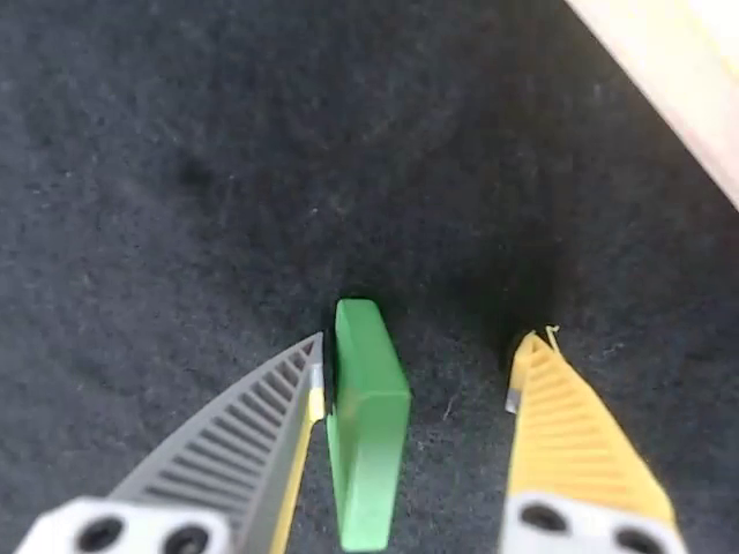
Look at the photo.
Depth reading at the spot at (717, 275)? Tell me briefly.
Maybe 10.1 centimeters.
Depth reading at the spot at (495, 443)? Tell me briefly.
Maybe 12.1 centimeters.
Depth reading at the spot at (61, 521)? Tell me briefly.
Maybe 7.0 centimeters.
